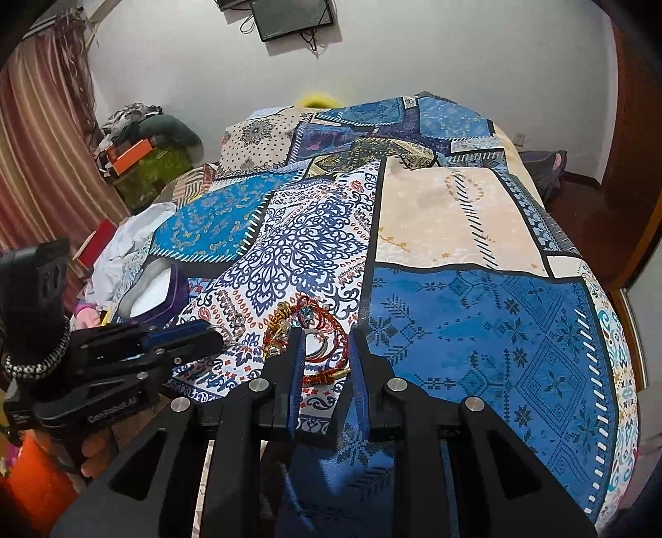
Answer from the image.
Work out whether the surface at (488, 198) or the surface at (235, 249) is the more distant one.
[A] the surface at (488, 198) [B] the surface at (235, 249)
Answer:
B
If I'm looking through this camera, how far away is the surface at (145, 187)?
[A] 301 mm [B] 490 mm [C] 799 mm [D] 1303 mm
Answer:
D
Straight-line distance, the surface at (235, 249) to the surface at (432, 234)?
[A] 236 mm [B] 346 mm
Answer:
A
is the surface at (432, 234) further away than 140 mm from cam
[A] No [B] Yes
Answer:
B
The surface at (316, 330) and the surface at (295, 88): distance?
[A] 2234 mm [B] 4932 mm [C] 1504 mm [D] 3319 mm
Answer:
C
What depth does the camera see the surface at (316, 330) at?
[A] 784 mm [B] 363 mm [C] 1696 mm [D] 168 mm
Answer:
D
